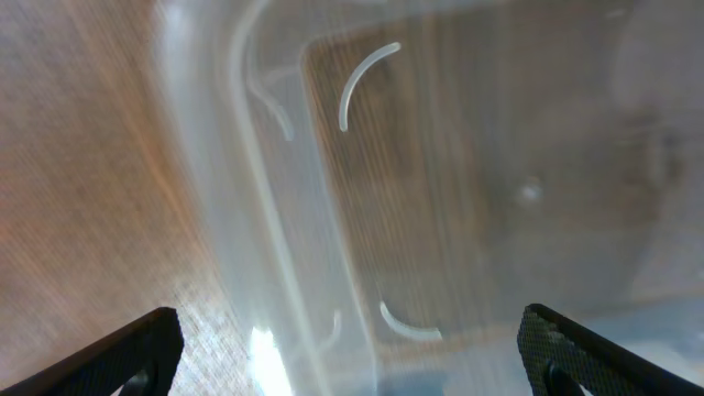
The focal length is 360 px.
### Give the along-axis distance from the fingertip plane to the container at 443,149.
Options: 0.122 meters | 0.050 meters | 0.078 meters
0.078 meters

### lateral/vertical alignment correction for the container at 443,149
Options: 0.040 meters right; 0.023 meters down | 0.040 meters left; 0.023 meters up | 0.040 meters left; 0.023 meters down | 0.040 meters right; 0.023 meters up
0.040 meters right; 0.023 meters up

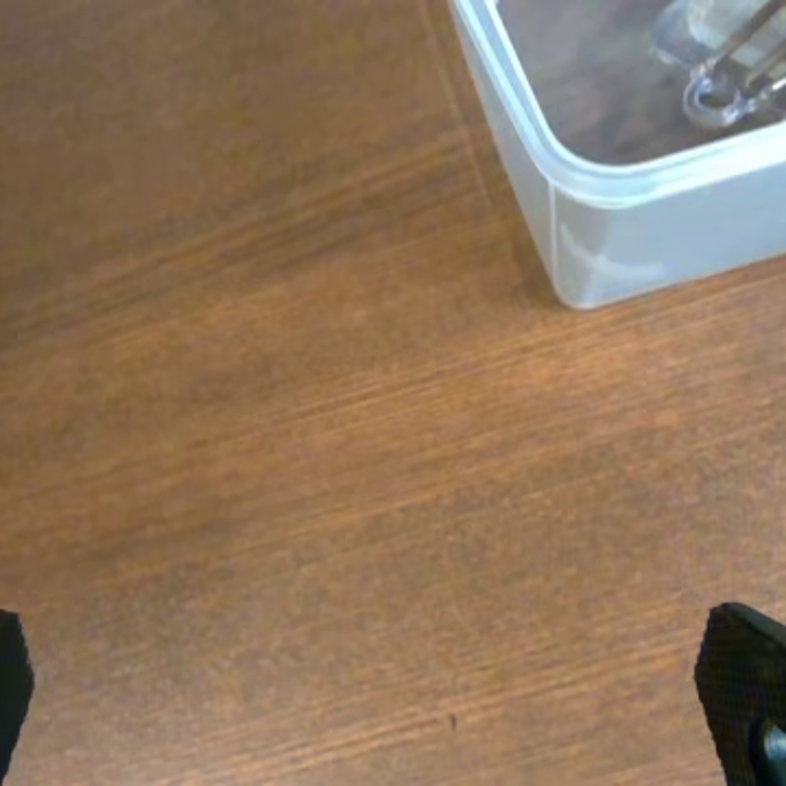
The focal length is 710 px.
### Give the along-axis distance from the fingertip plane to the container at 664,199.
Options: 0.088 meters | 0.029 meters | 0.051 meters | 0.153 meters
0.088 meters

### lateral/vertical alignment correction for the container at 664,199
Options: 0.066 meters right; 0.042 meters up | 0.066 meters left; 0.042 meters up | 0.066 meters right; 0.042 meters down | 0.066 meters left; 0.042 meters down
0.066 meters right; 0.042 meters up

